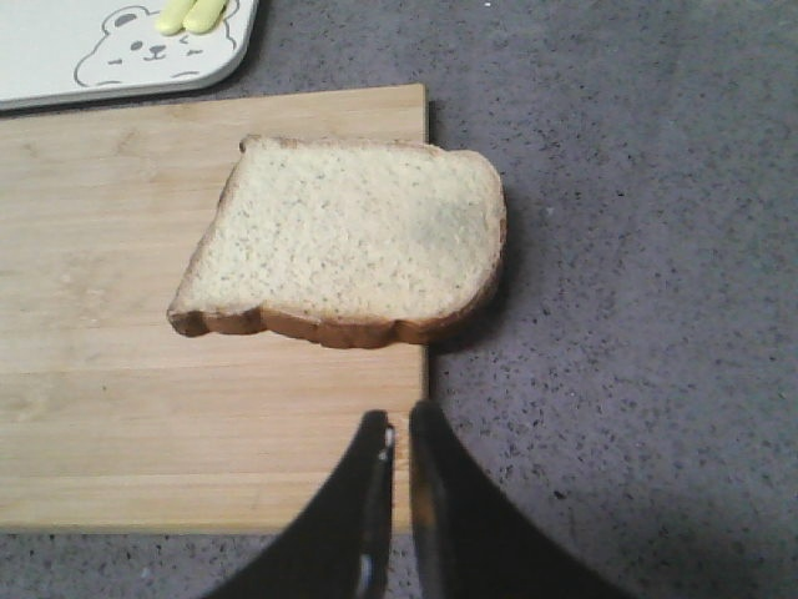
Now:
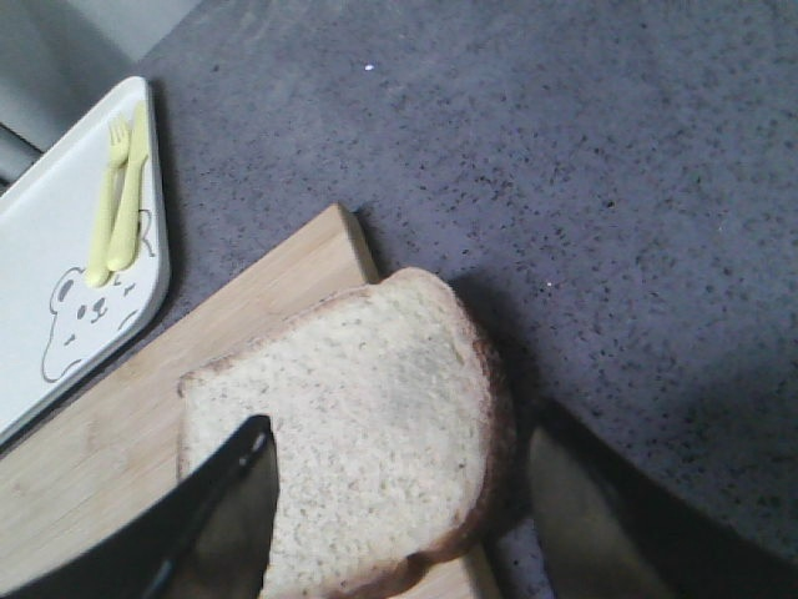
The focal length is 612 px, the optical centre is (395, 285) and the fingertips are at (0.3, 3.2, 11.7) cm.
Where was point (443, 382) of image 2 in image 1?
[467, 234]
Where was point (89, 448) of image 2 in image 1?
[117, 150]
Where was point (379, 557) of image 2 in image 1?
[374, 313]
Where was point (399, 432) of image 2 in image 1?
[421, 248]
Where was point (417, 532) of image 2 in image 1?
[409, 309]
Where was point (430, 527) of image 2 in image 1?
[420, 310]
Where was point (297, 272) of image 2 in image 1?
[368, 116]
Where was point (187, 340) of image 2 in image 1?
[248, 115]
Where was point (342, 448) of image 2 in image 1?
[371, 240]
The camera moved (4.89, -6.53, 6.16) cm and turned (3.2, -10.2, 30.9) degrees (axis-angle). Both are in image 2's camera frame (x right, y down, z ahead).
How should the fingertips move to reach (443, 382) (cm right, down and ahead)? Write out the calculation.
Match in image 1: (467, 234)
Lens distortion: small
With the camera's turn undone = (467, 234) rotated by (-3.2, 10.2, -30.9) degrees = (546, 206)
Parallax in y = 206 − 382 = -176 px
Pixels from centre = 206 − 285 = -79 px
Depth = (focal length × move down − pixels from centre × move ahead) / parallax = (612 × (-6.53) − (-79) × 6.16) / (-176) = (-3996.36 − (-486.64)) / (-176) = -3509.72 / (-176) = 19.9 cm
Right of the camera = (x − centre x) × depth / focal length = (443 − 395) × 19.9 / 612 = 1.6 cm
Down from the camera = (y − centre y) × depth / focal length = (382 − 285) × 19.9 / 612 = 3.2 cm
Offset = (right, down, depth) − fingertips = (1.6, 3.2, 19.9) − (0.3, 3.2, 11.7) = (1.3, 0.0, 8.2) cm
If I closed now, would that point be between the fingertips? no
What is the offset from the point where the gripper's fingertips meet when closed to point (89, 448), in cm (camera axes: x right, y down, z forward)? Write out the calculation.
Match in image 1: (117, 150)
Lens distortion: small
With the camera's turn undone = (117, 150) rotated by (-3.2, 10.2, -30.9) degrees = (218, 314)
Parallax in y = 314 − 448 = -134 px
Pixels from centre = 314 − 285 = 29 px
Depth = (focal length × move down − pixels from centre × move ahead) / parallax = (612 × (-6.53) − 29 × 6.16) / (-134) = (-3996.36 − 178.64) / (-134) = -4175 / (-134) = 31.2 cm
Right of the camera ≈ -15.4 cm
Down from the camera ≈ 8.2 cm
Offset = (right, down, depth) − fingertips = (-15.4, 8.2, 31.2) − (0.3, 3.2, 11.7) = (-15.7, 5.0, 19.5) cm
If I closed now, would that point be between the fingertips? no
